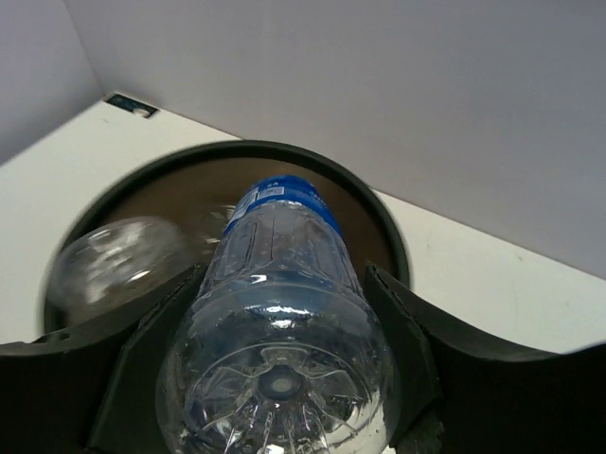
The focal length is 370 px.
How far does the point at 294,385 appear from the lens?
97mm

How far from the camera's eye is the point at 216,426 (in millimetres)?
97

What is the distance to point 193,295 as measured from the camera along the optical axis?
122 mm

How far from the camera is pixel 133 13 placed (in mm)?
570

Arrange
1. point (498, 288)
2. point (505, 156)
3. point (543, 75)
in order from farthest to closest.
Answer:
point (498, 288)
point (505, 156)
point (543, 75)

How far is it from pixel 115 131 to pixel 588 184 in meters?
0.714

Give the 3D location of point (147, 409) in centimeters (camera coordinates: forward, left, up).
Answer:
(8.9, 3.8, -4.3)

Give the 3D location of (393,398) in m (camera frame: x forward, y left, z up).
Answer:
(0.103, -0.025, -0.046)

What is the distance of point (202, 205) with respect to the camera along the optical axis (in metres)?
0.255

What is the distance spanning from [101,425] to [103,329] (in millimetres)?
20

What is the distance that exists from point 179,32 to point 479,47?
1.394 feet

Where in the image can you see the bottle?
(275, 284)

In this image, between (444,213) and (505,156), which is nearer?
(505,156)

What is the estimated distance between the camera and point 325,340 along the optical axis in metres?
0.096

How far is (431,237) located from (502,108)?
19.7cm

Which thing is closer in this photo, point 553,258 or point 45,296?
point 45,296

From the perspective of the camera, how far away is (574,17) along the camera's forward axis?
0.344m

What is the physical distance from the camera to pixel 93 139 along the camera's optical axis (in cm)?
63.3
